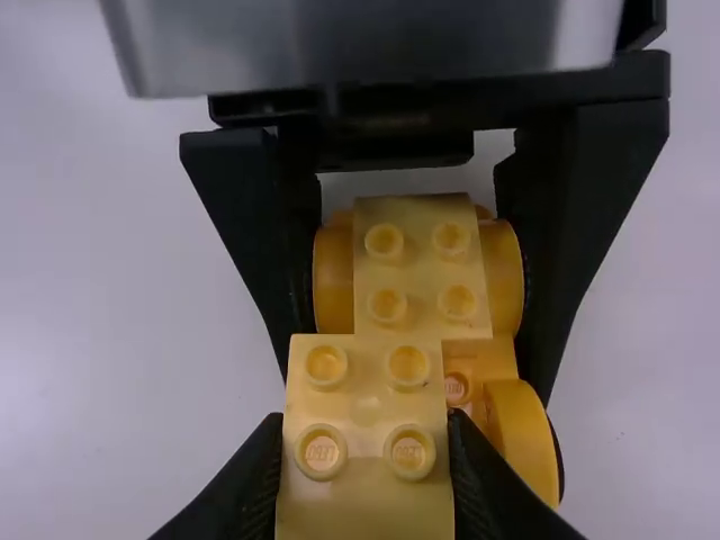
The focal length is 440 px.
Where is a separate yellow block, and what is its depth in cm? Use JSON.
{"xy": [366, 467], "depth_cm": 8.1}
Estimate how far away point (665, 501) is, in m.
0.120
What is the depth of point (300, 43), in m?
0.034
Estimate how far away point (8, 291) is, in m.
0.156
